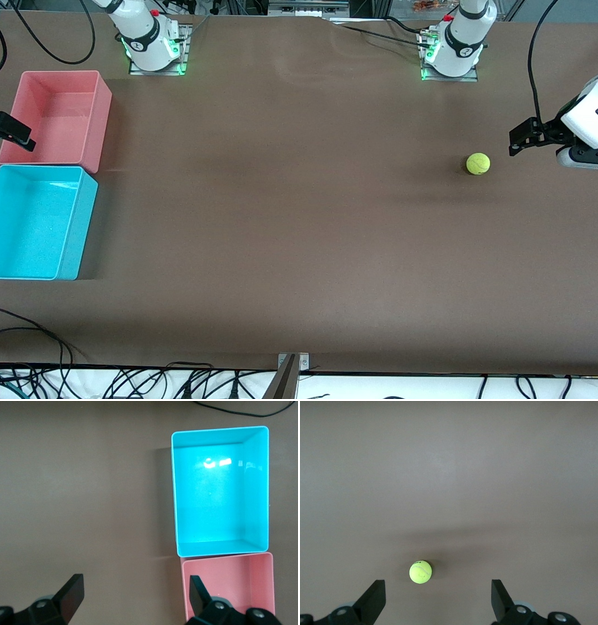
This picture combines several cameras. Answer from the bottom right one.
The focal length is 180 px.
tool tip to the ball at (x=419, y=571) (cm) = 42.0
